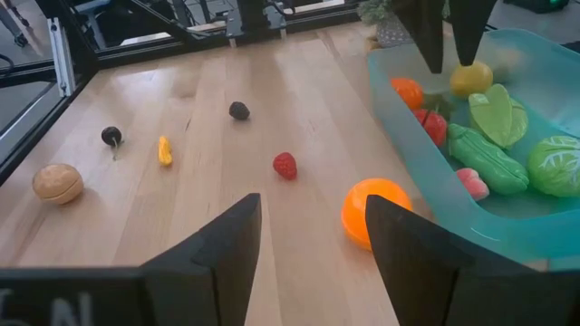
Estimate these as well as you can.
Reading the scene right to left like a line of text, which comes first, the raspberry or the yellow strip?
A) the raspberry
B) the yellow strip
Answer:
A)
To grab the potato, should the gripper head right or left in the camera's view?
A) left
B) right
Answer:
A)
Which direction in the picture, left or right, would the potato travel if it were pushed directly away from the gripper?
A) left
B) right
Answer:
A)
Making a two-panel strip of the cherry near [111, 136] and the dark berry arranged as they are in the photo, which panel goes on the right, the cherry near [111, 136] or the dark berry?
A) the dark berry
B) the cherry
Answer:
A)
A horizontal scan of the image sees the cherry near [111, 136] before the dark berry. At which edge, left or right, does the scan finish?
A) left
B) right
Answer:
B)
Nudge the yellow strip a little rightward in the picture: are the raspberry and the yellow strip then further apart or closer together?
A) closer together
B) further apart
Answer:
A)
